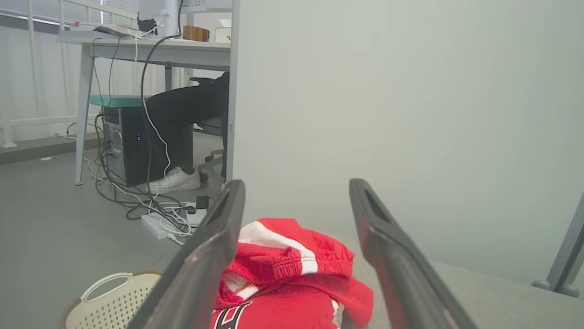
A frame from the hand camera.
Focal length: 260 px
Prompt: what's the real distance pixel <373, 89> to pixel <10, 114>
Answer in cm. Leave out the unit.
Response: 230.9

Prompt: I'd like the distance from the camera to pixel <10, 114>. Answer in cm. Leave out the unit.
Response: 171.8

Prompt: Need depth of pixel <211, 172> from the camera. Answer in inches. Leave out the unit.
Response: 69.6

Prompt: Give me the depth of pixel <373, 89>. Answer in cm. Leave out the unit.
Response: 70.3

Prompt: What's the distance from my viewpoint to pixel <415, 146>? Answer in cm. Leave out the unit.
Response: 69.1

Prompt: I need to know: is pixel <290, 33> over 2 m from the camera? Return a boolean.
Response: False

